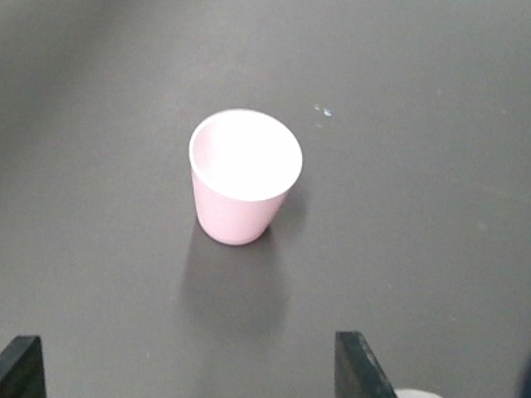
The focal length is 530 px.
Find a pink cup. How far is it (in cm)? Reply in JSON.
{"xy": [245, 156], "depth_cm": 39.3}
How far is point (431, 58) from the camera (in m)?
0.557
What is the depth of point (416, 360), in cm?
36.5
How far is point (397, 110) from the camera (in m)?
0.507
